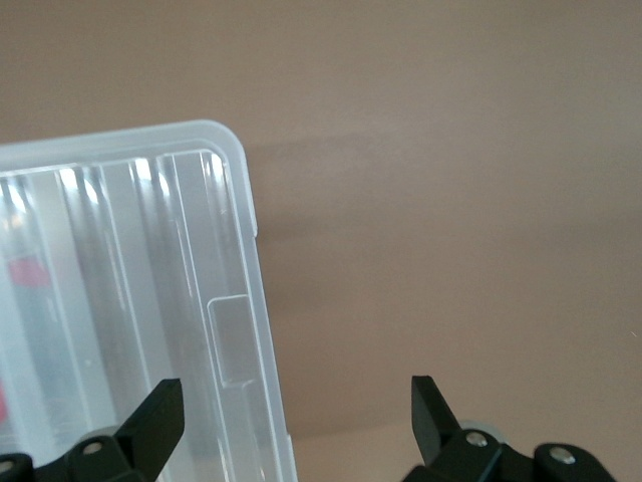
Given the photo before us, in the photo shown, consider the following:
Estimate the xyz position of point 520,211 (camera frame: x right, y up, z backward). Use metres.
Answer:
(0.269, 0.043, -0.529)

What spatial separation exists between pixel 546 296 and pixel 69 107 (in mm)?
679

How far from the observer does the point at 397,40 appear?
0.488 meters

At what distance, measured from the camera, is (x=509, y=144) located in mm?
515

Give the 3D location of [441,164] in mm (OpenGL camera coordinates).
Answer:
(157, 104, -514)

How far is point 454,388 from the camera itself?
22.01 inches

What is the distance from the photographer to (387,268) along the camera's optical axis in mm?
532

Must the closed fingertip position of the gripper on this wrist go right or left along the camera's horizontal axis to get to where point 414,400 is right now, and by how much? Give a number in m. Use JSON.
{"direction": "right", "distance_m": 0.045}

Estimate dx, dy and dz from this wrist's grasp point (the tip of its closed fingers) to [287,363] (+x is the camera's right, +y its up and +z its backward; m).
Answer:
(-0.040, -0.108, -0.378)

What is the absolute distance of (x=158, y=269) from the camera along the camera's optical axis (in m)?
0.470

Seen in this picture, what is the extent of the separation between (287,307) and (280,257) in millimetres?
70

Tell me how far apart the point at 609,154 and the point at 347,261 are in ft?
1.269

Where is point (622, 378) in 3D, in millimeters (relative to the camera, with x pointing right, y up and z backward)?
(446, -202, -574)

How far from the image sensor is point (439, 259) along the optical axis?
0.533 meters

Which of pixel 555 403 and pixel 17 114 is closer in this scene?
pixel 17 114

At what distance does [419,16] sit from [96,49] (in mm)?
400

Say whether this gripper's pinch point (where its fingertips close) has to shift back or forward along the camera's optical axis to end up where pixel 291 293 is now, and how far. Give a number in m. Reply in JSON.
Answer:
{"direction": "forward", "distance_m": 0.367}

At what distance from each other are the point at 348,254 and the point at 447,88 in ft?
0.825

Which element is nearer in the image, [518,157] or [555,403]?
[518,157]

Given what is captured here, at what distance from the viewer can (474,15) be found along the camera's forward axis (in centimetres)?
49.0

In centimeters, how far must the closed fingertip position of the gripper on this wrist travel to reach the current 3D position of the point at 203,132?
22.7

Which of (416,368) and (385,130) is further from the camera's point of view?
(416,368)

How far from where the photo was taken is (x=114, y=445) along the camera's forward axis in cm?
10.6

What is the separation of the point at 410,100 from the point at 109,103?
37.8 cm

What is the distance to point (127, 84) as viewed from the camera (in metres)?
0.474
